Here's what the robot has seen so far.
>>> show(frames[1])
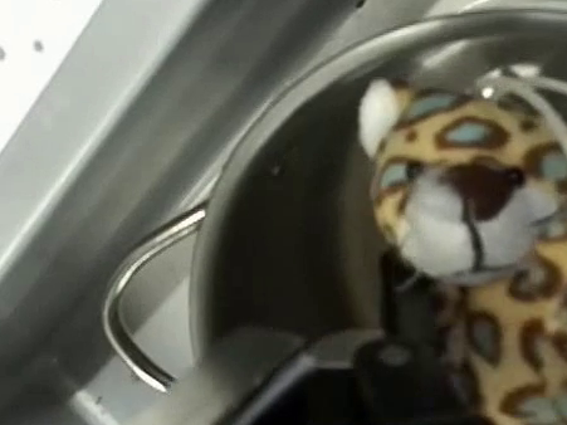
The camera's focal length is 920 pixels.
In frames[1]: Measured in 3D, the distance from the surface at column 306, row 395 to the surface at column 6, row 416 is 18.4 centimeters.
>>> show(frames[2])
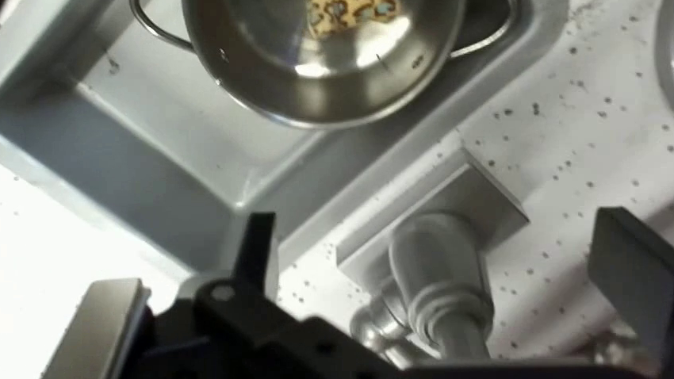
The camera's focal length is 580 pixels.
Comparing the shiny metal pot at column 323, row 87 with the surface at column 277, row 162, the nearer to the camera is the shiny metal pot at column 323, row 87.
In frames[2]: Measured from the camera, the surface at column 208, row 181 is 37.9 centimeters away.
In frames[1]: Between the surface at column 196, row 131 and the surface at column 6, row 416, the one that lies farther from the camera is the surface at column 6, row 416.
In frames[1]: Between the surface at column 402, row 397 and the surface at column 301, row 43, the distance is 10.1 centimeters.
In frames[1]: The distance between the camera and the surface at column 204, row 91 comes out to 17.6 centimeters.
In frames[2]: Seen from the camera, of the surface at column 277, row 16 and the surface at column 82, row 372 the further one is the surface at column 277, row 16.
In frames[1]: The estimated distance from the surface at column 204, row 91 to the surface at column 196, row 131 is 1.7 centimeters.
